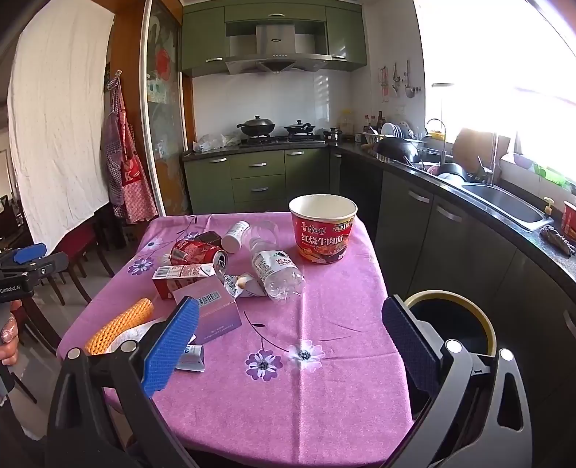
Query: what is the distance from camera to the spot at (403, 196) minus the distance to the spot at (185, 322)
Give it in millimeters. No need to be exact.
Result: 831
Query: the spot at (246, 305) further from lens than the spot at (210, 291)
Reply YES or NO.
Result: YES.
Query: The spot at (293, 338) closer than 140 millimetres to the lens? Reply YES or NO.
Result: NO.
